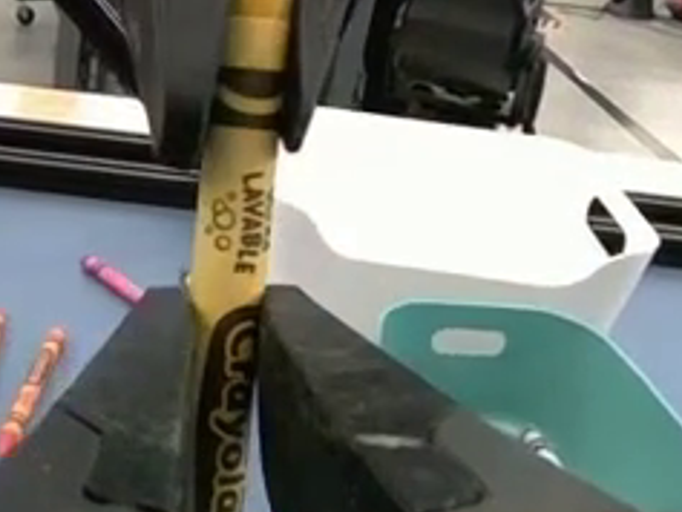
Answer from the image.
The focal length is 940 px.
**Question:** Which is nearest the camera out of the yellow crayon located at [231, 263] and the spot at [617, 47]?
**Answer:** the yellow crayon located at [231, 263]

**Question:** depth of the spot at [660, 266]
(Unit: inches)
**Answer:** 26.1 inches

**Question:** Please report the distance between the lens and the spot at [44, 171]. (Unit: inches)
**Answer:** 22.6 inches

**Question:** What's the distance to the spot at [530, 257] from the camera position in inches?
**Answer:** 23.5 inches

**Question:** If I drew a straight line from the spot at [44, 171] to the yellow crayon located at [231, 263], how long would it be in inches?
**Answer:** 20.0 inches

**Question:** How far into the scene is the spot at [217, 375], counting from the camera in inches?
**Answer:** 4.0 inches

